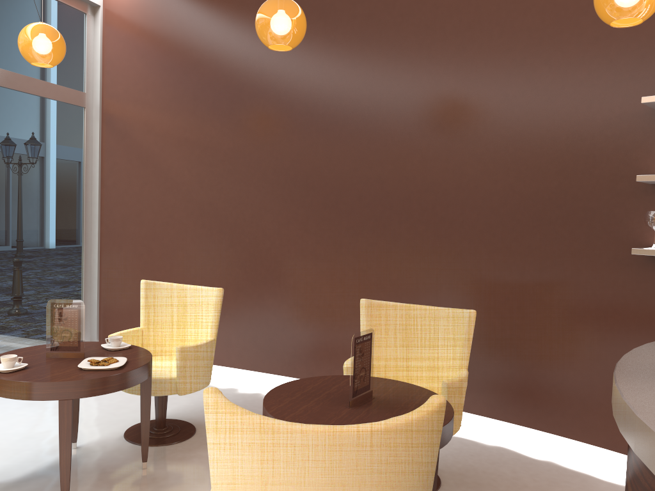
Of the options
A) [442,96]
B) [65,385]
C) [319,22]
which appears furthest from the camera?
[319,22]

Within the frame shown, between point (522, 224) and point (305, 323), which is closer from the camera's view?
point (522, 224)

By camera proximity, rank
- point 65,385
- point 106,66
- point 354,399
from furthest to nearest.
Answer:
1. point 106,66
2. point 65,385
3. point 354,399

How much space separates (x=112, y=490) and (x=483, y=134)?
10.8 ft

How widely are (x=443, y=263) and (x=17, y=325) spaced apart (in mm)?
3679

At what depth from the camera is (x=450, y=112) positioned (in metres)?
4.24

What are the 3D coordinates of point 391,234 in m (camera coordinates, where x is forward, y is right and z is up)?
(4.52, 0.51, 0.09)

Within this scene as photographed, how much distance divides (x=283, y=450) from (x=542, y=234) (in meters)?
2.92

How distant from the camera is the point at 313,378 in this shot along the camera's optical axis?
2.98 m

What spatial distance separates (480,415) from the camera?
4.29 metres

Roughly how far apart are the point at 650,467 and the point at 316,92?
13.2ft

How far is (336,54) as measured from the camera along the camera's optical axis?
4690 millimetres

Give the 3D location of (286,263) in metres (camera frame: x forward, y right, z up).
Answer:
(4.96, -0.36, -0.16)

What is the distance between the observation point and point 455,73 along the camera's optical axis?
166 inches

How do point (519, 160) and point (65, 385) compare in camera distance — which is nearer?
point (65, 385)

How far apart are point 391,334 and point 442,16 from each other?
2412 millimetres

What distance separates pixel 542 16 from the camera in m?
3.85

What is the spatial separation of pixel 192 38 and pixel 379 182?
2291mm

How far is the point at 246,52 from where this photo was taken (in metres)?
5.04

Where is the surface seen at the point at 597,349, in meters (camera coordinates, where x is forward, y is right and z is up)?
(3.67, 1.74, -0.67)

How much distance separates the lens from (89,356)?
3.27 meters

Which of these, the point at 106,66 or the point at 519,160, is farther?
the point at 106,66

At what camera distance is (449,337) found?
3.48 metres
